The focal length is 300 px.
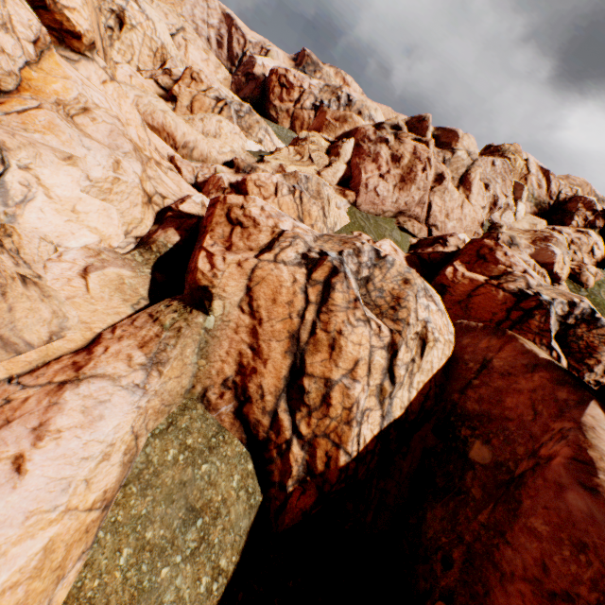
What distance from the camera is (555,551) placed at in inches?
259

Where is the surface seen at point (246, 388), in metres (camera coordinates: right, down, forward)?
(-1.89, 2.91, 10.16)

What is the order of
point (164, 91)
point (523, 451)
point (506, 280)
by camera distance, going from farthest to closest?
point (164, 91), point (506, 280), point (523, 451)

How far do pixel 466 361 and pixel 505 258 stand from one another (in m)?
8.13

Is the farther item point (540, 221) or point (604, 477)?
point (540, 221)

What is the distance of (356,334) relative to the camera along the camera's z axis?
34.2 feet

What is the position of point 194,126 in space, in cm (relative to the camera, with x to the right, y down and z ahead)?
(-767, -1248, 2142)

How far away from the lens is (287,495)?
9.36 m

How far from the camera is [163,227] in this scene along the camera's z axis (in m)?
13.2

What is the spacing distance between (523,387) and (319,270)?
863cm

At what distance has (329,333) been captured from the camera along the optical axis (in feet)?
33.8

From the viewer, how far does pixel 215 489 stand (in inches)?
352

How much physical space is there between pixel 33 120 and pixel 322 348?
13.3 m

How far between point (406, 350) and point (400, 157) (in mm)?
17466

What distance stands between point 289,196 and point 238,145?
9399 mm

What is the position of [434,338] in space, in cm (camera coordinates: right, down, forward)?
(530, 146, 1215)

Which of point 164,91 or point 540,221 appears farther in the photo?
point 164,91

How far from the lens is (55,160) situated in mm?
10258

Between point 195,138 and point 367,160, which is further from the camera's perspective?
point 367,160

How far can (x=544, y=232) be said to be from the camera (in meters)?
29.7

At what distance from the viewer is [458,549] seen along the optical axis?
8.52 meters

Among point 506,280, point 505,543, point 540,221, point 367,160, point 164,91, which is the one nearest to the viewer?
point 505,543

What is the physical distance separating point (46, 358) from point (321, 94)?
274 feet
